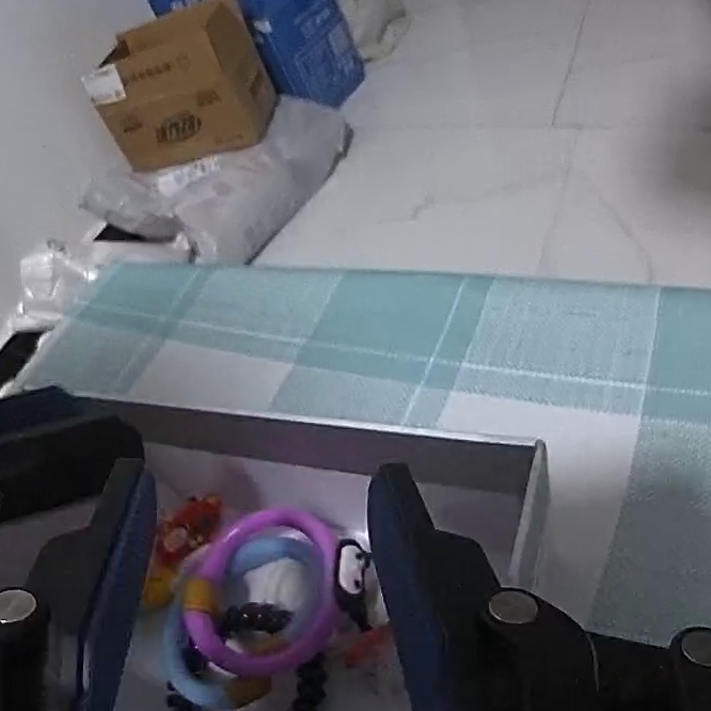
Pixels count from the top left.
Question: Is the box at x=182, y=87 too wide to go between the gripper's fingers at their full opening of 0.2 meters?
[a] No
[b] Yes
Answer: [b]

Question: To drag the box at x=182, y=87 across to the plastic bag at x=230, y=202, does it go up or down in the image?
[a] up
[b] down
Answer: [b]

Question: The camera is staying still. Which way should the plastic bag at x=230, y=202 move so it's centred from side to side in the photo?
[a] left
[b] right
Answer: [b]

